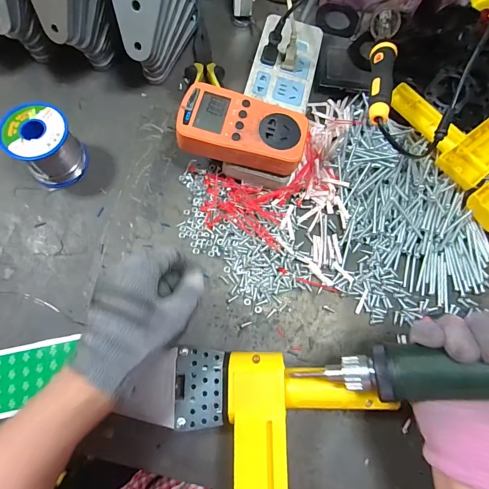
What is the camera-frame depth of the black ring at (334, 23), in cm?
45.7
